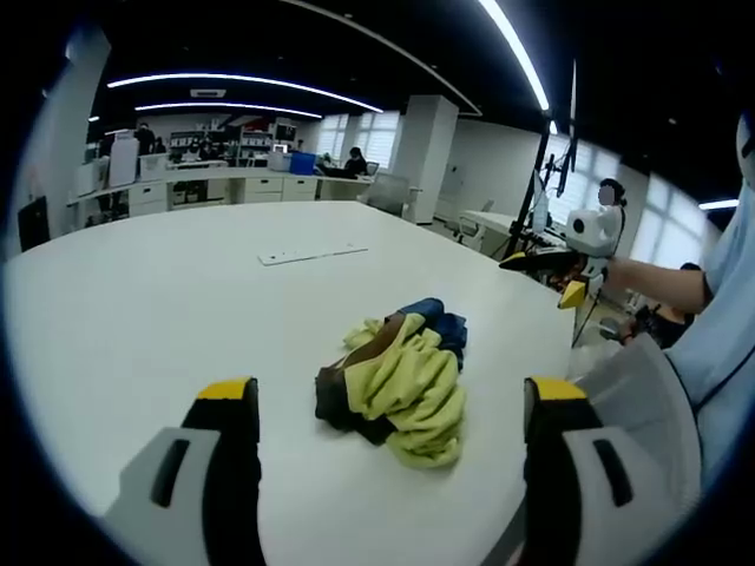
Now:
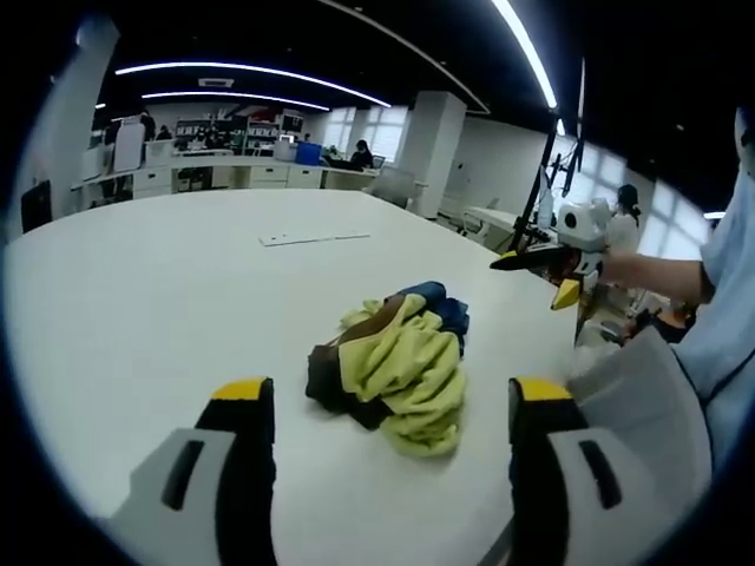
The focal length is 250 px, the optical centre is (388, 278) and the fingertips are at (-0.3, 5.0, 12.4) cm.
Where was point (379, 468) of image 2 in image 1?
[385, 480]
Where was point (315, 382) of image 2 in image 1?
[324, 404]
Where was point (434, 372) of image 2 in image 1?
[435, 390]
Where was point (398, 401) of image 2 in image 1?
[401, 419]
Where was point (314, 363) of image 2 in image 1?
[321, 385]
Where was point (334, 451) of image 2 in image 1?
[342, 465]
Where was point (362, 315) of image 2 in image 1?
[364, 335]
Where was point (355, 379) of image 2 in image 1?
[361, 399]
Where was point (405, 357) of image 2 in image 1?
[406, 378]
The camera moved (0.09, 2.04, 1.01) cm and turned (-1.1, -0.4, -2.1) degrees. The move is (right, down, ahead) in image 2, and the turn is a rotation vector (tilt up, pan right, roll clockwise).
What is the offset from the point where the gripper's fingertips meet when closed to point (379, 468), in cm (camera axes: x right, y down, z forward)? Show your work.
Same point in image 1: (385, 480)
Lens distortion: too large to triangulate
Depth by eye ≈ 16.6 cm
Right of the camera ≈ -0.8 cm
Down from the camera ≈ 16.2 cm
From the fingertips = (right, down, depth) − fingertips = (-0.8, 16.2, 16.6) − (-0.3, 5.0, 12.4) = (-0.5, 11.2, 4.2) cm
Between the fingers? no
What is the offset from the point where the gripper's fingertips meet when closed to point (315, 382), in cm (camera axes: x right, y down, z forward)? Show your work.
Same point in image 1: (324, 404)
Lens distortion: too large to triangulate
Depth by eye ≈ 21.0 cm
Right of the camera ≈ -6.8 cm
Down from the camera ≈ 9.7 cm
From the fingertips = (right, down, depth) − fingertips = (-6.8, 9.7, 21.0) − (-0.3, 5.0, 12.4) = (-6.5, 4.7, 8.6) cm
Between the fingers? no
